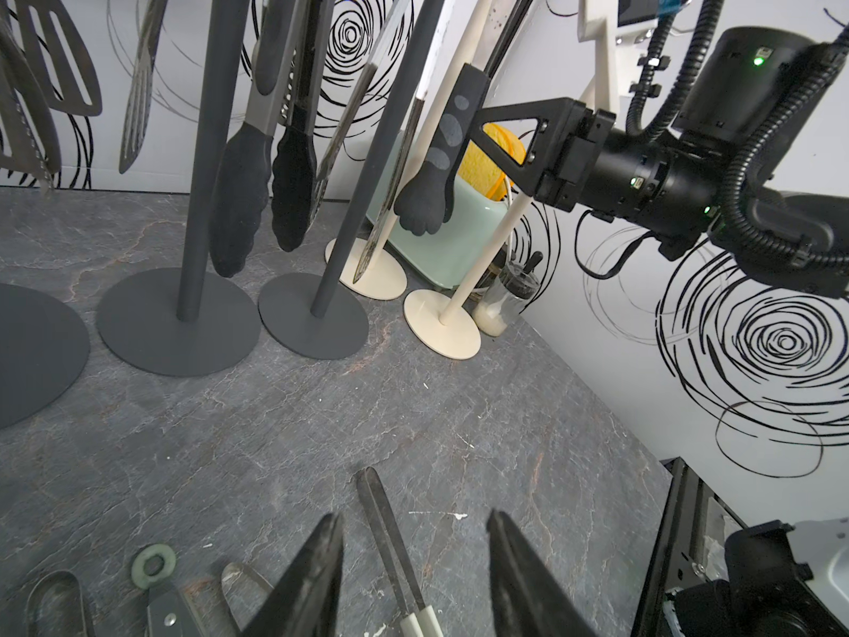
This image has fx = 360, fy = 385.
Operator: Is the dark pole seen at (227, 27) positioned less than 7.3 inches from the arm's fingertips?
Robot: no
